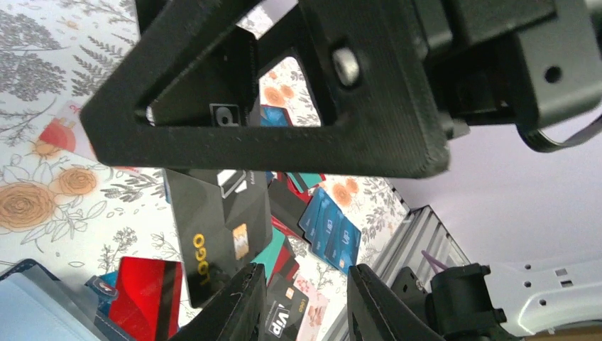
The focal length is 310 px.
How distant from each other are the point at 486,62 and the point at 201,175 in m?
0.08

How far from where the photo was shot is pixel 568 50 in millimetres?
52

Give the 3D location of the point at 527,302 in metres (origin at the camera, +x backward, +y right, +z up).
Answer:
(-0.287, 0.213, -0.126)

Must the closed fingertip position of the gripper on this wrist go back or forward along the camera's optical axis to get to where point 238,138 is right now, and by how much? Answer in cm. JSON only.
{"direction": "back", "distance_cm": 2.9}

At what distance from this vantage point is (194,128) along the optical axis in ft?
0.23

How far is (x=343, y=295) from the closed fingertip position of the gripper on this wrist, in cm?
33.2

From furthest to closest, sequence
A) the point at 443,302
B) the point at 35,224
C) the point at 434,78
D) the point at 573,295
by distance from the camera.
the point at 443,302, the point at 573,295, the point at 35,224, the point at 434,78

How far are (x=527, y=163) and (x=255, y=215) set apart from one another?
60.1 cm

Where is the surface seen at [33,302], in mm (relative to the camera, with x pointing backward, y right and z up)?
(-204, -180, -89)

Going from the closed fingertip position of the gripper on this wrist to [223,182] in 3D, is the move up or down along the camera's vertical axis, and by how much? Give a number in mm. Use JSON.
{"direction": "up", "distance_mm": 30}

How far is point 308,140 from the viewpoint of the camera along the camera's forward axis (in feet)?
0.20

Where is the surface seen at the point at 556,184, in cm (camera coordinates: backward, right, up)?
(-53.3, 44.5, -2.6)

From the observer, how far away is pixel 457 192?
24.74 inches

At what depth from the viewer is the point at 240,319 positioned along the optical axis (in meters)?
0.07

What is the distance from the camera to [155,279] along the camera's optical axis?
10.57 inches

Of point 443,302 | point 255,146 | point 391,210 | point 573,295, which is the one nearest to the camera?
point 255,146

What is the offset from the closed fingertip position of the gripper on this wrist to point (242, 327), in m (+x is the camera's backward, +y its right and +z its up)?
(0.023, -0.016, -0.003)

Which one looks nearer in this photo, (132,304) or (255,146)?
(255,146)

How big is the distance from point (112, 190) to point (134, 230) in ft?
0.14

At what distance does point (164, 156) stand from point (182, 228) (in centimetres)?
2.2

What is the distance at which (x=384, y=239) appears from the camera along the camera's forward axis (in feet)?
1.69

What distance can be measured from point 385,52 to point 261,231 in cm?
8.7

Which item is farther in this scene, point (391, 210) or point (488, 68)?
point (391, 210)

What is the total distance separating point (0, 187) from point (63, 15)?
21.4 cm

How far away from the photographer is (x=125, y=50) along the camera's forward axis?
36.6cm

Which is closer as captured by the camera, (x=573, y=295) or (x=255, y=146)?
(x=255, y=146)

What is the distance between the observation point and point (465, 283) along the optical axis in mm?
336
